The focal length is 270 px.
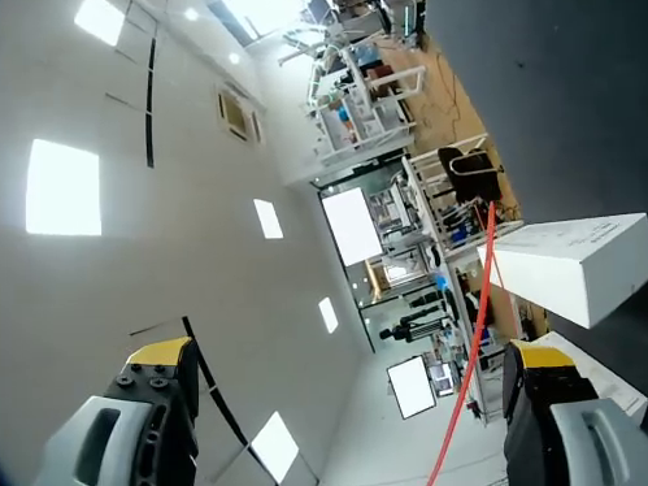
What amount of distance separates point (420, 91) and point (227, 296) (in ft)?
10.47

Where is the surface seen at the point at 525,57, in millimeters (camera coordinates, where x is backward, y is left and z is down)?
(-203, -236, -221)

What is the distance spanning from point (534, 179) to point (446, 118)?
2.70m

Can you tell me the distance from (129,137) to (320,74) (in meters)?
1.82

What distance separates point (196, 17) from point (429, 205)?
461.0 cm

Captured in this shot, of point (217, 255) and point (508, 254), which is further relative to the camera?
point (217, 255)

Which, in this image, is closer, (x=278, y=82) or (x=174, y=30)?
(x=174, y=30)

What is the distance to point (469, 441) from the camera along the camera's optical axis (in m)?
2.10

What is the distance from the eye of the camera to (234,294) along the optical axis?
103.09 inches

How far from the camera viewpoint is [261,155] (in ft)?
14.20

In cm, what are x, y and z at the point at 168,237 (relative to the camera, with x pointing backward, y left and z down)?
(-199.0, 128.4, -3.0)

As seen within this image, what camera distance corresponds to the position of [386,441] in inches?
108.47

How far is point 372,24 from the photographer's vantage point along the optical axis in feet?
6.37

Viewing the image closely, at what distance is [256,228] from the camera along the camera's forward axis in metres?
3.50

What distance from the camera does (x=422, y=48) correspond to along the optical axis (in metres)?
2.14

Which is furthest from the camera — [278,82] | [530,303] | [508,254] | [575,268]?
[278,82]

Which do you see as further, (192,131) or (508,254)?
(192,131)

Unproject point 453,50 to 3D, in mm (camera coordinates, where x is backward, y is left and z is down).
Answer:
(-369, -231, -355)

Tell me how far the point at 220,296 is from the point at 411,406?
2.07 meters

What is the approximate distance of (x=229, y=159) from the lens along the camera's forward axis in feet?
10.85

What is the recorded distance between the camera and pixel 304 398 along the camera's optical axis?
302.4 cm

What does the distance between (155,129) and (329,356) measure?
3.97 meters

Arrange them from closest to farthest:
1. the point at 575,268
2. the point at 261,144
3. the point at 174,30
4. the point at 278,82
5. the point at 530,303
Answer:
the point at 575,268 → the point at 530,303 → the point at 174,30 → the point at 261,144 → the point at 278,82
